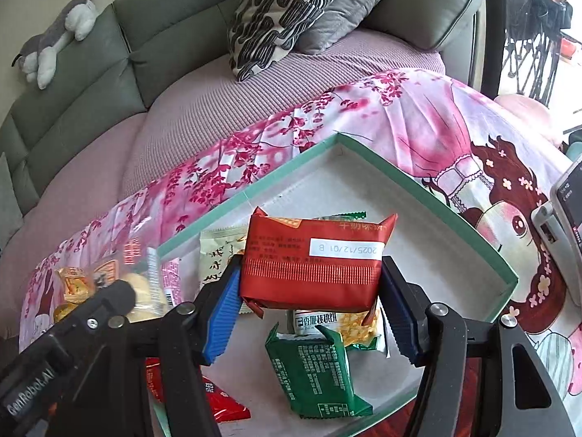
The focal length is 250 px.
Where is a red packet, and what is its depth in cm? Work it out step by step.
Position in the image: (312, 265)
Edge pixels: (242, 261), (380, 267)
Apparent span = sqrt((380 - 242)**2 + (267 - 261)**2) = 138 px
Real span ~ 5.9 cm
Depth = focal length * real span / apparent span = 250 * 5.9 / 138 = 10.7 cm
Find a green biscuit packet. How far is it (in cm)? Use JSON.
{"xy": [310, 365], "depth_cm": 11.1}
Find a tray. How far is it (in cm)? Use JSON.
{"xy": [438, 252], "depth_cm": 18.7}
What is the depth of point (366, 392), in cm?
13.5
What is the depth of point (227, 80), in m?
0.514
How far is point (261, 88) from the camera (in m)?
0.454
